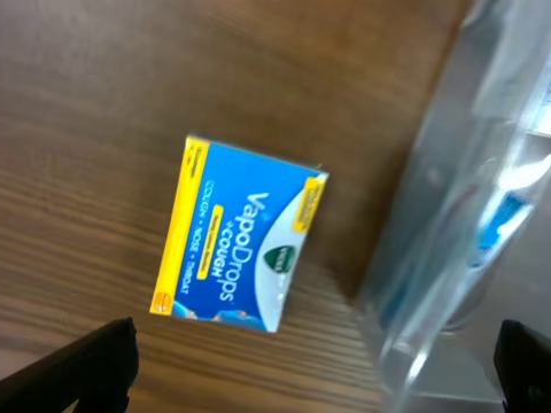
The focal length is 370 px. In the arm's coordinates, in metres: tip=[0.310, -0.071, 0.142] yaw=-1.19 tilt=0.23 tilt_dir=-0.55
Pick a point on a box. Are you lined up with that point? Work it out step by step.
Box: pixel (247, 195)
Where the gripper would land: (276, 197)
Offset right in the picture ≈ -0.016 m
Offset up in the picture ≈ 0.002 m
Picture right, in the arm's axes = (cos(yaw), sin(yaw)) = (cos(-1.19), sin(-1.19)) = (0.372, -0.928)
Picture up, in the arm's axes = (-sin(yaw), cos(yaw)) = (0.928, 0.372)
Move = offset right × picture right + offset up × picture up = -0.016 × (0.372, -0.928) + 0.002 × (0.928, 0.372) = (-0.004, 0.016) m
New position = tip + move = (0.310, -0.071) + (-0.004, 0.016) = (0.306, -0.055) m
Length of the move = √((-0.004)² + 0.016²) = 0.016 m
Lined up (within 0.02 m)? 0.016 < 0.02, so yes
